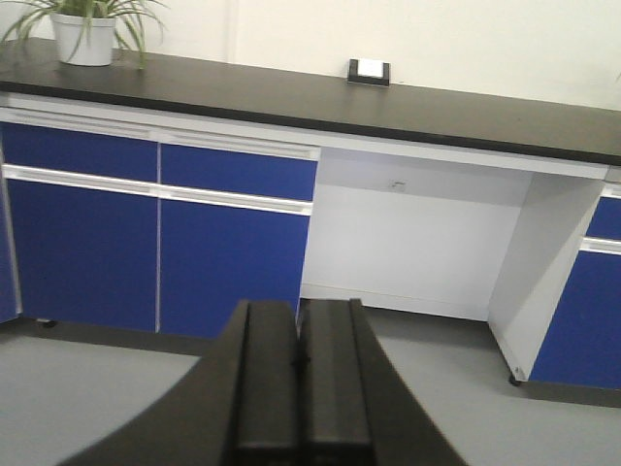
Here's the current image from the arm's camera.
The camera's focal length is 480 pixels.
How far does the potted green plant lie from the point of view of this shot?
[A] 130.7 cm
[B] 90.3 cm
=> [A] 130.7 cm
